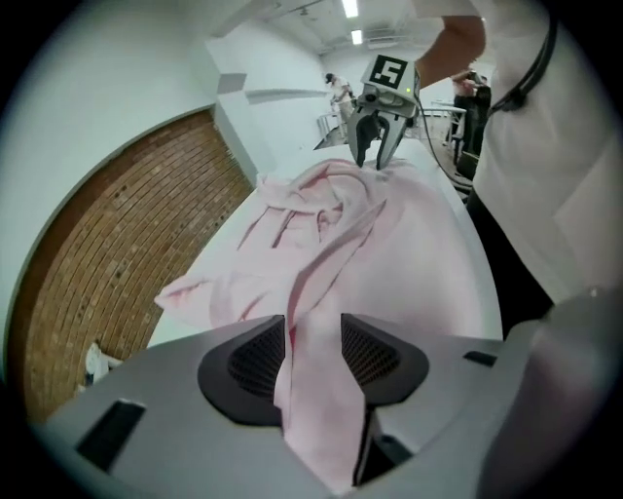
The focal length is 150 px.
What's the depth of the spot at [426, 254] in this frame? No need to be exact.
~0.16m

How much further from the camera does the spot at [314, 108] appear to be than the spot at [287, 137]? No need to be exact.
~0.86m

Between the spot at [243, 310] and the spot at [345, 154], what's closest to the camera?
the spot at [243, 310]

I need to know which of the spot at [326, 266] and the spot at [179, 244] is farther from the camera.
the spot at [179, 244]

